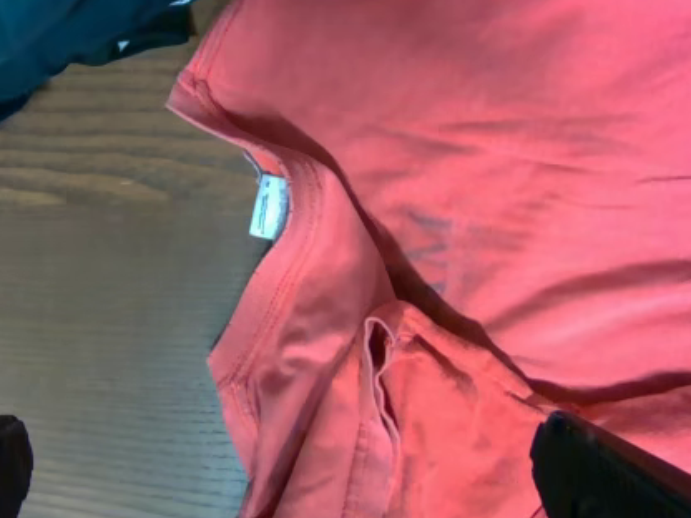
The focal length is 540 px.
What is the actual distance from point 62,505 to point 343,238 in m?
0.224

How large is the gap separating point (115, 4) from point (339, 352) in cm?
18.9

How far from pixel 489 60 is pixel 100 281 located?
23.0 cm

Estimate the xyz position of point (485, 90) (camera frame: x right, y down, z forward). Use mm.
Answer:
(67, -82, 269)

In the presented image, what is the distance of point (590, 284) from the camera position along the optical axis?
0.276 metres

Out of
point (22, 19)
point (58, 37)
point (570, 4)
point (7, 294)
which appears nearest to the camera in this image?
point (22, 19)

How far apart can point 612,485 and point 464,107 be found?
0.219 meters

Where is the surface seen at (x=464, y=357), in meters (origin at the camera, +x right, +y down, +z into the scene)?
(0.057, 0.048, 0.274)

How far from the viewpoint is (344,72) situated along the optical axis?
270 millimetres

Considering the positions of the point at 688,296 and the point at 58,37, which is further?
the point at 688,296

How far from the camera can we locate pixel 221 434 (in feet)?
0.946

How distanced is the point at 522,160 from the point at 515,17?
2.68 inches

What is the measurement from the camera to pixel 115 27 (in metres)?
0.218

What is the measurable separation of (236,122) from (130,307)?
0.379 ft

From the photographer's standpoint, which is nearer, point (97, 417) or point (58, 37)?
point (58, 37)

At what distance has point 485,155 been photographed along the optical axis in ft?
0.892

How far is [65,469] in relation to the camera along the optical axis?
0.293m

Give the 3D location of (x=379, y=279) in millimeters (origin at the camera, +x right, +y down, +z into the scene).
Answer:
(16, 10, 277)

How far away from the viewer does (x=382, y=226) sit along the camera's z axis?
0.277m

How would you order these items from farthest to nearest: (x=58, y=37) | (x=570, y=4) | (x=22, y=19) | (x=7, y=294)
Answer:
(x=7, y=294) > (x=570, y=4) > (x=58, y=37) > (x=22, y=19)

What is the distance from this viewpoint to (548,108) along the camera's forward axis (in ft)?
0.883

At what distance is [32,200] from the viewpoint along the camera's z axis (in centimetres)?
28.0
